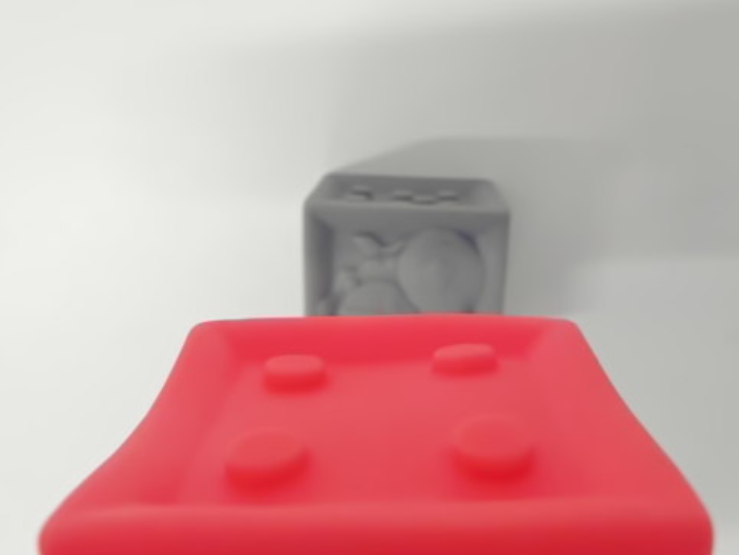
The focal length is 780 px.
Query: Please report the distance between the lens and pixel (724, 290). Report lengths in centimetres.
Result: 25.6 centimetres
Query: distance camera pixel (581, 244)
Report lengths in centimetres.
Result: 25.4 centimetres
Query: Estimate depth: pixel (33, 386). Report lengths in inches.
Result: 10.9 inches
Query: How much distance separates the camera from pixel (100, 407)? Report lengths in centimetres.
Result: 27.8 centimetres
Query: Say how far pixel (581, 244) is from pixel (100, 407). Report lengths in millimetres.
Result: 175 millimetres
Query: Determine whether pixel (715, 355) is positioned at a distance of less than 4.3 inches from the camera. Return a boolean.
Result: false
